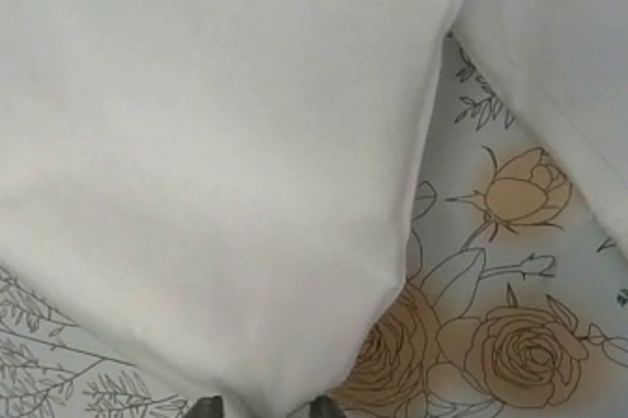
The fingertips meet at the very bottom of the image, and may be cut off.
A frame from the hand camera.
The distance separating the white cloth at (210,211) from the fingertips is 50 millimetres.
